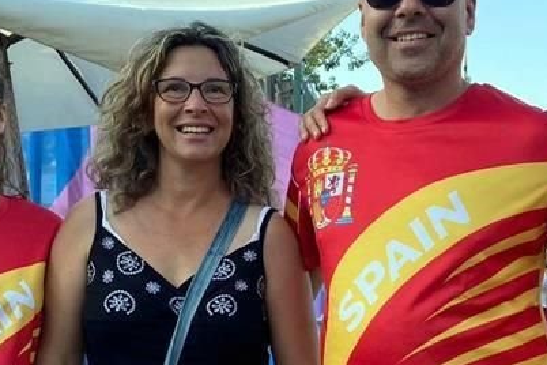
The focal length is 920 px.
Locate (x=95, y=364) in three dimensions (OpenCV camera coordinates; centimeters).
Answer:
(-44, 45, 230)

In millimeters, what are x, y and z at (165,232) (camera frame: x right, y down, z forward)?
(-271, 127, 2350)

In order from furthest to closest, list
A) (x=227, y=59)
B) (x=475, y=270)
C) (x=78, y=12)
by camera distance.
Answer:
(x=78, y=12) > (x=227, y=59) > (x=475, y=270)

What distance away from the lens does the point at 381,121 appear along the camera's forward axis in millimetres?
2356

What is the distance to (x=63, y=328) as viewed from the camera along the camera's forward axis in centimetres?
234

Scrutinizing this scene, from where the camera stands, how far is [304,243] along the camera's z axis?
250 centimetres

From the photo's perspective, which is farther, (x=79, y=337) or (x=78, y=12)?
(x=78, y=12)

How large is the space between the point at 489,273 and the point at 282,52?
2.92 meters

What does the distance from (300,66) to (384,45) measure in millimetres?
3506

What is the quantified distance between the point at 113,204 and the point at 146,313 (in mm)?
339

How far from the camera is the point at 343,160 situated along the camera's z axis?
2.34 meters

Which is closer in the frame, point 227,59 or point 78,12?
point 227,59

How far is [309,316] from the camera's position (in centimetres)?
237

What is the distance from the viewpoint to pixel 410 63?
2.27 metres

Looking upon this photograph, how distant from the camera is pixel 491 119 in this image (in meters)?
2.23

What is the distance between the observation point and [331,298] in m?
2.21

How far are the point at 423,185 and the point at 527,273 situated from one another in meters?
0.32

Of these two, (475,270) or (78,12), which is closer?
(475,270)

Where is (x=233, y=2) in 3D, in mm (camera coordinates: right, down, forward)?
(-166, -769, 4080)

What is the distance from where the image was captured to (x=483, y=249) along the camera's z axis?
2.09 meters

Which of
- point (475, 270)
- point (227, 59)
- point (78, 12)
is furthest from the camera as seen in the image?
point (78, 12)

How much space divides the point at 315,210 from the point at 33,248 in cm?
72

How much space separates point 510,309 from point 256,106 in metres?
0.92
